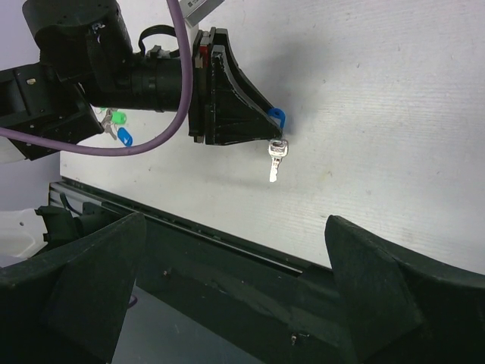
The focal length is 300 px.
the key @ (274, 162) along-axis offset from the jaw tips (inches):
7
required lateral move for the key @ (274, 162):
right
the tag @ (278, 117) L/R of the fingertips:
right
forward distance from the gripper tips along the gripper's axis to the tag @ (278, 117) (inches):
8
